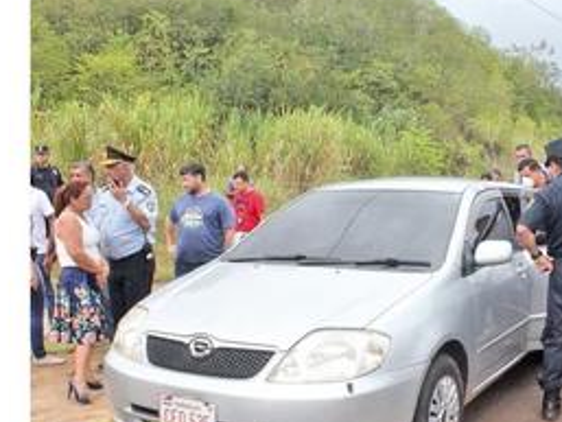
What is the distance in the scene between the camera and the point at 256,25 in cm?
663

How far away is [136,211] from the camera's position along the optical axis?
4693mm

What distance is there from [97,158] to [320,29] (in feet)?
10.6

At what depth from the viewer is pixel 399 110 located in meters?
8.29

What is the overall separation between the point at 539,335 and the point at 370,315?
1.91m

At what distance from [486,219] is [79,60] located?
357 cm

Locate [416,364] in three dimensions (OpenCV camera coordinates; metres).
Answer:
(0.57, 0.65, 2.79)

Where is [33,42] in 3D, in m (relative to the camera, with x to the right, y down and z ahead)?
(-1.34, -0.92, 4.01)

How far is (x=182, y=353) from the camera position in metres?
2.94

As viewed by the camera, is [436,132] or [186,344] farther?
[436,132]

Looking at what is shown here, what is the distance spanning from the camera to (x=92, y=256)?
403 centimetres

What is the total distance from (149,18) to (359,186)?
2.78 m

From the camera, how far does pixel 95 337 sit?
414 centimetres

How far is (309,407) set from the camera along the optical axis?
103 inches

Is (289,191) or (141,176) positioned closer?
(141,176)

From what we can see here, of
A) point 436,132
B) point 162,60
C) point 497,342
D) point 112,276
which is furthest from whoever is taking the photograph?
point 436,132

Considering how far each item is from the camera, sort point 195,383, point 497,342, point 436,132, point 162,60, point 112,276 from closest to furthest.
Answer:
point 195,383 < point 497,342 < point 112,276 < point 162,60 < point 436,132

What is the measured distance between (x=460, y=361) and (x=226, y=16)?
4.08 m

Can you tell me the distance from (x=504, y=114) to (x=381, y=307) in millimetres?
7970

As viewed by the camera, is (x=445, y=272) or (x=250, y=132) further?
(x=250, y=132)

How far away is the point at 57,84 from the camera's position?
17.4 feet

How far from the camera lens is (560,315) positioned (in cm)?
360

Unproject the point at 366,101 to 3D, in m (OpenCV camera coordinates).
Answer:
(1.00, -1.29, 7.92)
